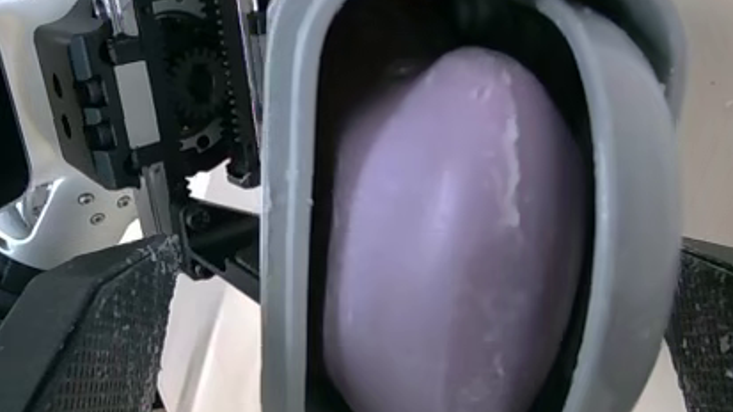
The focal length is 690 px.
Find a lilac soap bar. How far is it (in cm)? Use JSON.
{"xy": [457, 238], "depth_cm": 6.3}
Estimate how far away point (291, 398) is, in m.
0.074
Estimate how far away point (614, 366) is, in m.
0.068
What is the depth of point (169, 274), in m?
0.091
